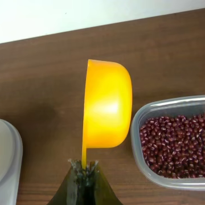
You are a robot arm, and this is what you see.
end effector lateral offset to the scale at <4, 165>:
13.9 centimetres left
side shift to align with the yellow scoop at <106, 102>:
0.9 centimetres right
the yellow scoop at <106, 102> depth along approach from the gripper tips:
1.3 centimetres
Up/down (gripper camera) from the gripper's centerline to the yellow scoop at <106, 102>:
up
